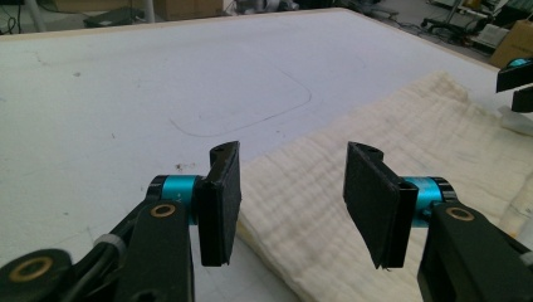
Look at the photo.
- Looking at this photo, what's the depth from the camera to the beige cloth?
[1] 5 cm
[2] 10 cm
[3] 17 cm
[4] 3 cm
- [3] 17 cm
